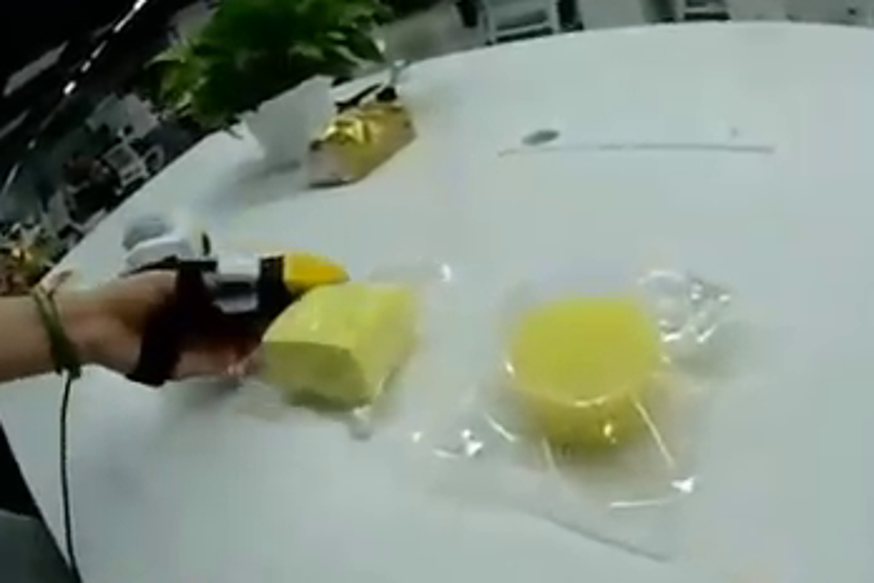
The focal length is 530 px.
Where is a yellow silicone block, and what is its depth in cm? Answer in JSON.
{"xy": [337, 345], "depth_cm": 31.5}
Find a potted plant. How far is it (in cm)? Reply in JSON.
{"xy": [269, 54], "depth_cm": 64.1}
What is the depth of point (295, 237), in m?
0.58
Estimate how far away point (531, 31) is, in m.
2.84
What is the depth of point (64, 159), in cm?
397.8
